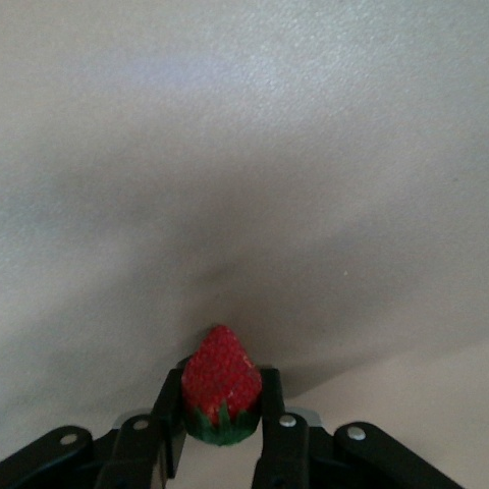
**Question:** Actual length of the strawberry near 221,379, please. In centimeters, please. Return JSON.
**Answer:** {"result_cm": 4.1}

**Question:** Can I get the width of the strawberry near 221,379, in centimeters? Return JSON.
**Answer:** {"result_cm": 2.8}

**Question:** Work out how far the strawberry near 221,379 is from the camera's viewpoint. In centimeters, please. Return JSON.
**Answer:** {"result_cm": 13.5}

